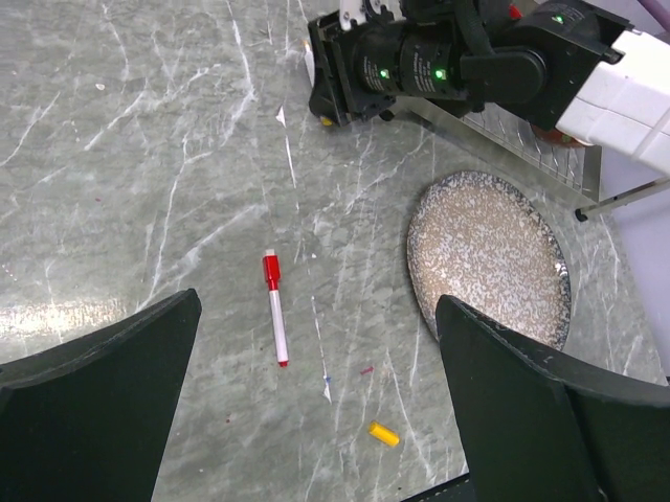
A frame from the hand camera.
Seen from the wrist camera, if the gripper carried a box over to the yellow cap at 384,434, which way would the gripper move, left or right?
right
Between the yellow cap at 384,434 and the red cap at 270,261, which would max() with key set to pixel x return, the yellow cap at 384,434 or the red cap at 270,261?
the yellow cap
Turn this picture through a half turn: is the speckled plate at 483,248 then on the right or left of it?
left
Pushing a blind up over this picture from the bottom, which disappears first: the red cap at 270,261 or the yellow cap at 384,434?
the yellow cap
